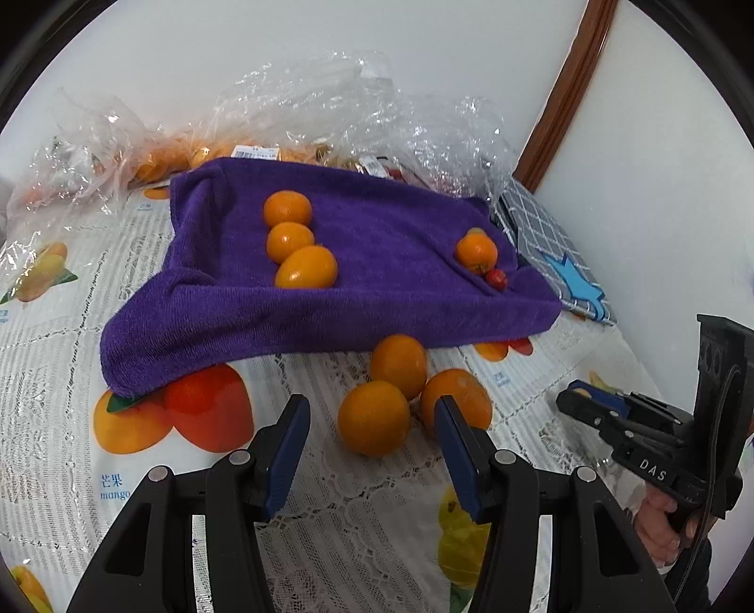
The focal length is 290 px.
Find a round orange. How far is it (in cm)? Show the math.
Location: (372, 416)
Endpoints: (338, 419), (410, 419)
Size in the image = 410 − 338 = 72 px
Actual size ≈ 3.2 cm
Depth = focal length × actual size ÷ size in the image = 290 × 3.2 ÷ 72 = 12.9 cm
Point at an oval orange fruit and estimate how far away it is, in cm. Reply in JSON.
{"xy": [459, 384], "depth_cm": 14.1}
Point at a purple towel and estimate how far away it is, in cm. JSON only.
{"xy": [213, 307], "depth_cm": 11.6}
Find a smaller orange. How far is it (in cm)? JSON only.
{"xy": [286, 205], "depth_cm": 20.6}
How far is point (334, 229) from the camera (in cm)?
25.3
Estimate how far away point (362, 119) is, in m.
0.341
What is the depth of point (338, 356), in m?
0.167
